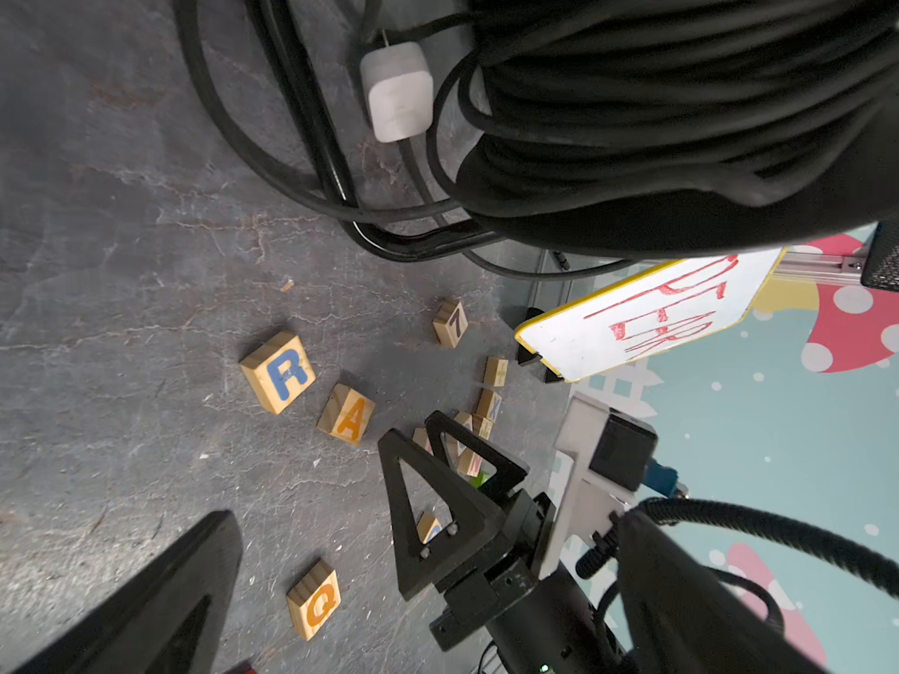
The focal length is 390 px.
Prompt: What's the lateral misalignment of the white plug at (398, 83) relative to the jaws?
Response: left: 1.4 centimetres

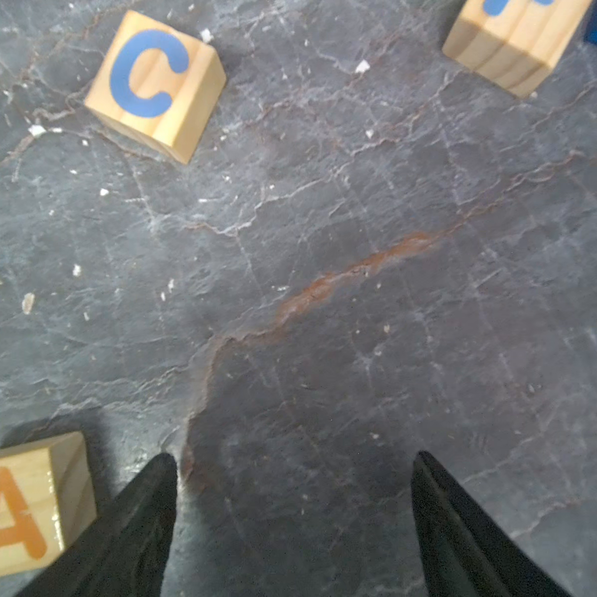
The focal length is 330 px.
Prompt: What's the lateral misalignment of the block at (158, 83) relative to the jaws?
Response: left: 4.1 centimetres

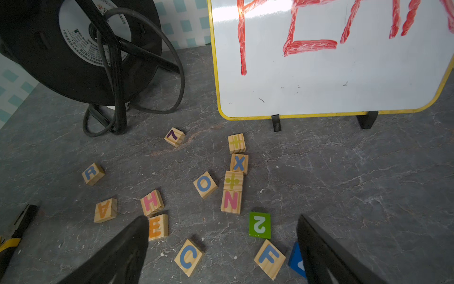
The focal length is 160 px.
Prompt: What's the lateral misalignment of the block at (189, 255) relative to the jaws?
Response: left: 4.8 centimetres

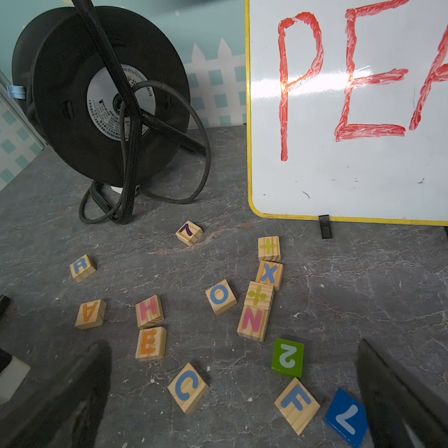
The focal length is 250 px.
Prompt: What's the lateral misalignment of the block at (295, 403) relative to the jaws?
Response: right: 5.6 centimetres

